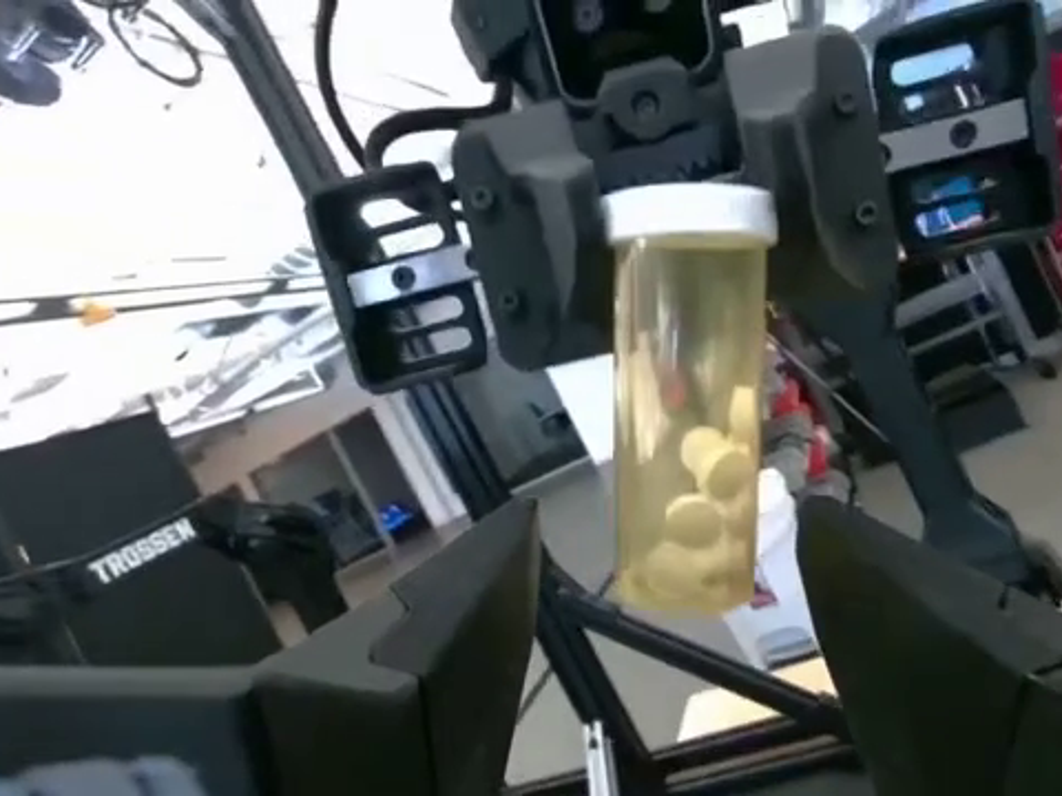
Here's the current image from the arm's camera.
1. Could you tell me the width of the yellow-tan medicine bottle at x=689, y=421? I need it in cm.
2.2 centimeters
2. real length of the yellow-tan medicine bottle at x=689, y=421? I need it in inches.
2.5 inches
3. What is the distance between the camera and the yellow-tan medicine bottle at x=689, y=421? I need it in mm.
104 millimeters
